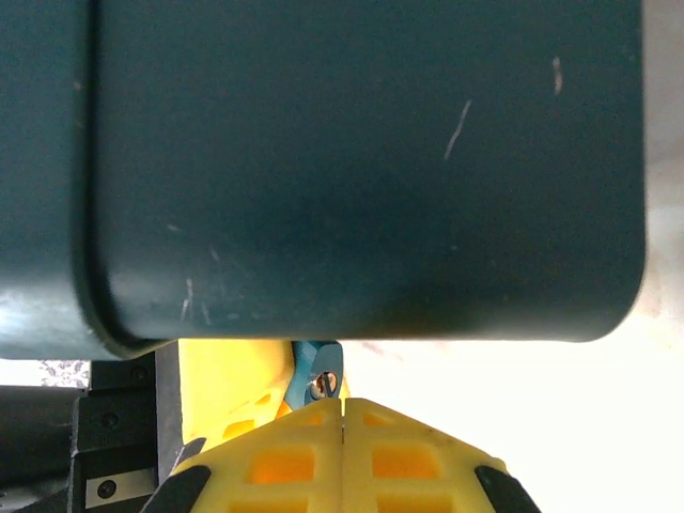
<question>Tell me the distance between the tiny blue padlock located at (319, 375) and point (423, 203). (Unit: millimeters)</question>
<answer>Roughly 69 mm.</answer>
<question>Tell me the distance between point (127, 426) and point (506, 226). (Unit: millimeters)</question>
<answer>Roughly 155 mm.</answer>
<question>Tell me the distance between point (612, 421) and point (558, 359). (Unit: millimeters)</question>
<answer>Roughly 23 mm.</answer>
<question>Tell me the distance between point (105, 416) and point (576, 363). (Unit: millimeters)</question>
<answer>Roughly 164 mm.</answer>
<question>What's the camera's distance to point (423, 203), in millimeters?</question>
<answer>Its depth is about 68 mm.</answer>
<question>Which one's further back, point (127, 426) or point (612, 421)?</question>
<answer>Point (127, 426), by depth.</answer>
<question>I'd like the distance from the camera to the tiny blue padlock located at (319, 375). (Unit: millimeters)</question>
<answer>The camera is 120 mm from the tiny blue padlock located at (319, 375).</answer>
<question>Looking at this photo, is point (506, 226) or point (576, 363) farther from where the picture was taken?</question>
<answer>Point (576, 363).</answer>
